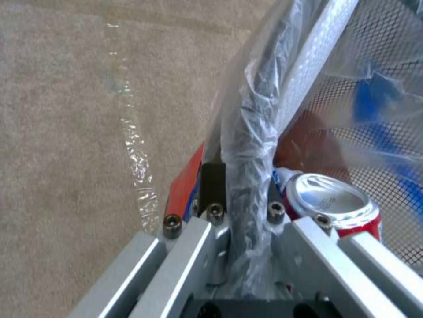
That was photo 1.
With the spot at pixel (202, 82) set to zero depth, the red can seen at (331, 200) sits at -51.0 centimeters.
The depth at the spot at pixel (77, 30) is 55.1 centimeters.
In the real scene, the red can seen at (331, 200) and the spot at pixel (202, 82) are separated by 56.0 centimeters, point to point.
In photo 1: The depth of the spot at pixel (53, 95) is 47.0 centimeters.
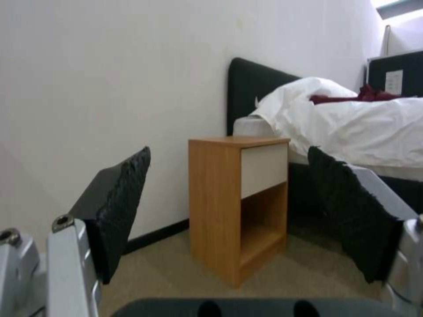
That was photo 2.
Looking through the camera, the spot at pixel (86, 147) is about 90.4 centimeters away.
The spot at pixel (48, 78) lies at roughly 80.2 centimeters from the camera.
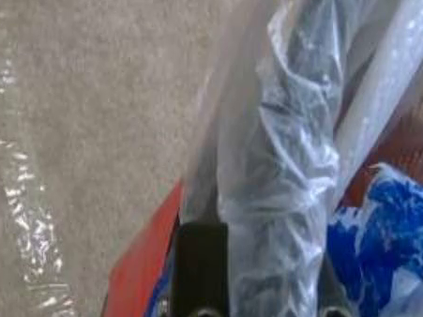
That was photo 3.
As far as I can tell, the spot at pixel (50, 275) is 48.1 centimeters from the camera.
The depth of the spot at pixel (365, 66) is 14.3 centimeters.
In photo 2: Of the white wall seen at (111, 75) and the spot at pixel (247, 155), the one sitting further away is the white wall seen at (111, 75).
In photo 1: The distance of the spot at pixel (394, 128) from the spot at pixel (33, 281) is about 52.2 centimeters.
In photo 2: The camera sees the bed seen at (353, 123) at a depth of 91.0 centimeters.
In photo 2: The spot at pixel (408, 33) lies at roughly 408.1 centimeters from the camera.
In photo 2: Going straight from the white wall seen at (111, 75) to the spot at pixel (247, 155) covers 66.1 centimeters.
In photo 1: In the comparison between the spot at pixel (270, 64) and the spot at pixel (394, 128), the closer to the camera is the spot at pixel (270, 64).
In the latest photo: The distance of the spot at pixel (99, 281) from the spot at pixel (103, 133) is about 15.0 centimeters.
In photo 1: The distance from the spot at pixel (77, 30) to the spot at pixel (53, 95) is 16.4 centimeters.
